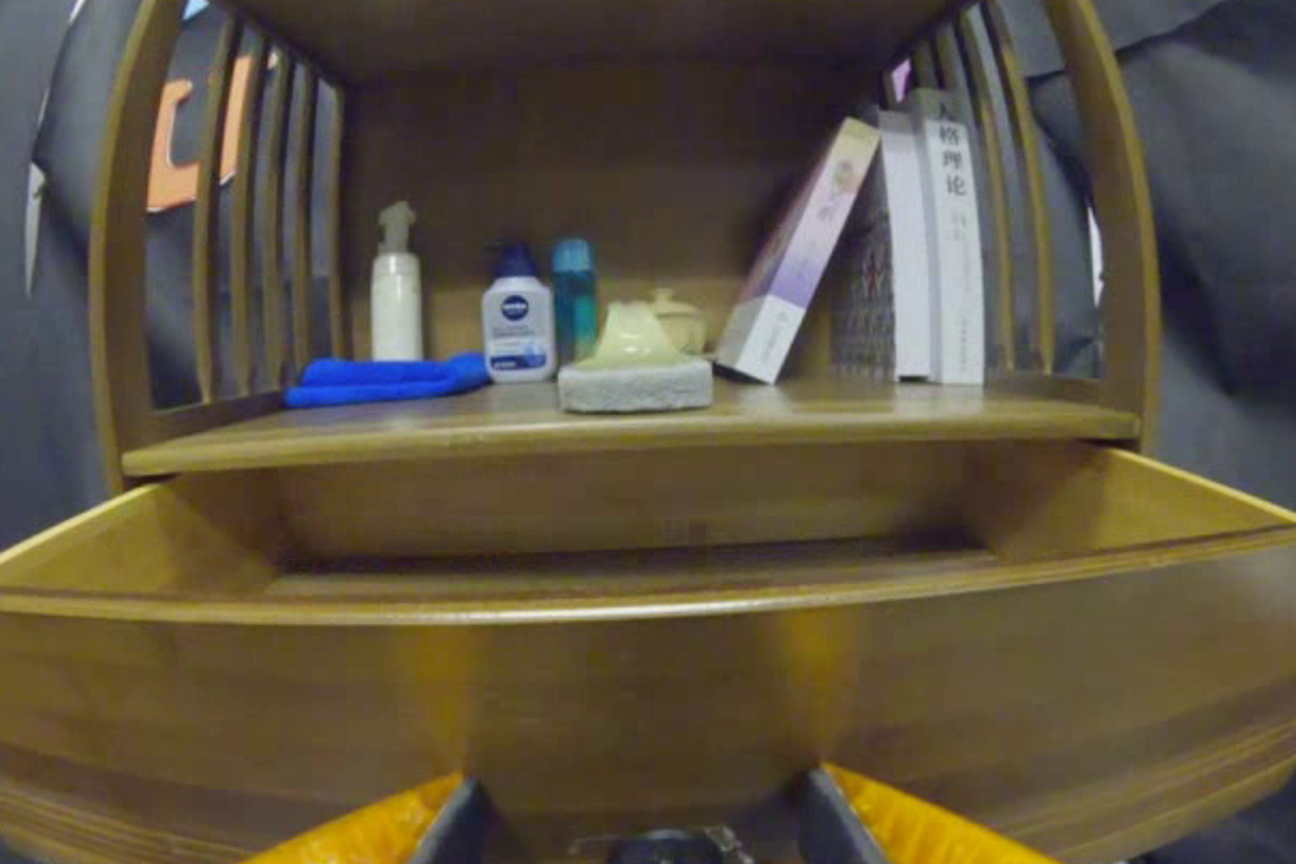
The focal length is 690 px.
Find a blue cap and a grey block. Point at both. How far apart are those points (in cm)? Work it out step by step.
Blue cap: pixel (518, 264), depth ~ 55.6 cm
Grey block: pixel (636, 392), depth ~ 30.6 cm
Gap across the image ~ 21.0 cm
Depth gap = 55.6 - 30.6 = 25.0 cm
Straight-line distance = sqrt(gap across the image**2 + depth gap**2) = sqrt(21.0**2 + 25.0**2) = 32.6 cm
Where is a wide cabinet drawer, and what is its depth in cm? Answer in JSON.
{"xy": [621, 691], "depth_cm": 13.1}
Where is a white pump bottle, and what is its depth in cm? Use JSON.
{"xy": [396, 289], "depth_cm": 54.6}
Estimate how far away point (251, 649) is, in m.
0.12
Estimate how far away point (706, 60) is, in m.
0.53
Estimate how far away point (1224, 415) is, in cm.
72.2
